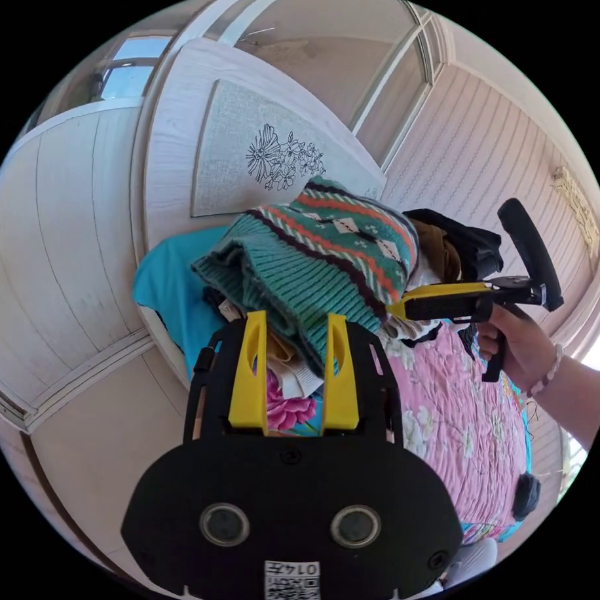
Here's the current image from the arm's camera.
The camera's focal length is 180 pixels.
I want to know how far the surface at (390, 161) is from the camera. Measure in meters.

1.319 m

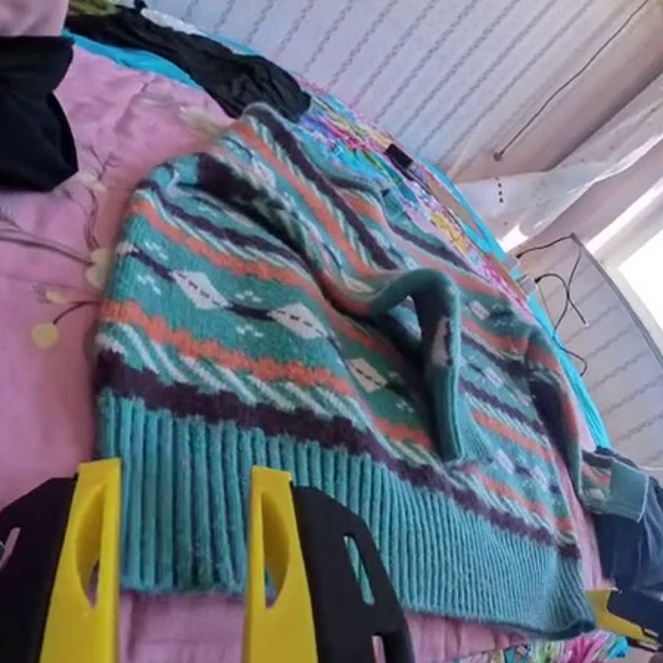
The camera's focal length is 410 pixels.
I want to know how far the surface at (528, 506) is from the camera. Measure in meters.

0.388 m

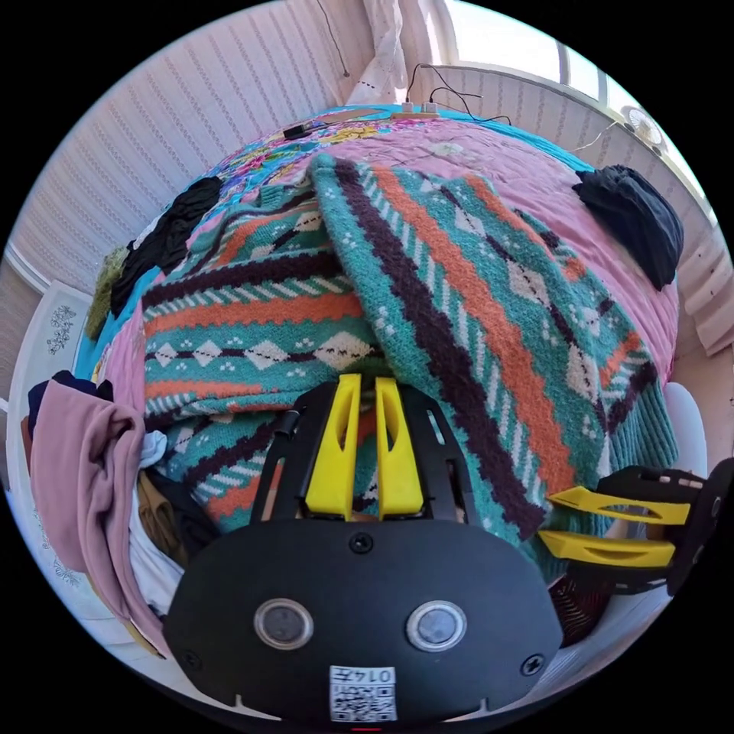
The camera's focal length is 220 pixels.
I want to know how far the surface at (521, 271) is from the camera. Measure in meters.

0.141 m

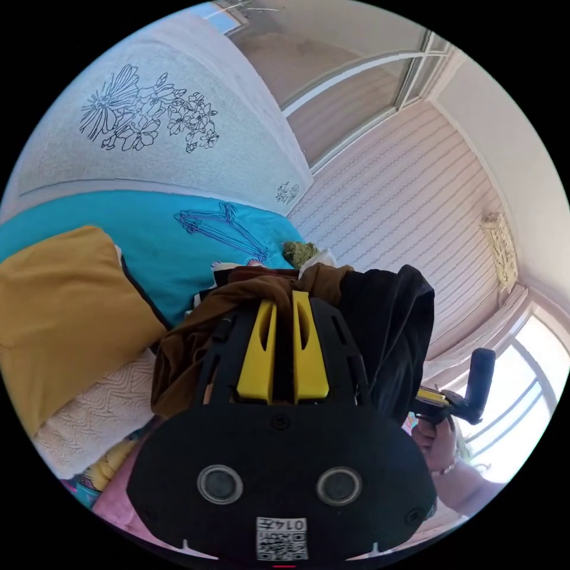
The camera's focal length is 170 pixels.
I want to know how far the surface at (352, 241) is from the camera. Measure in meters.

1.490 m

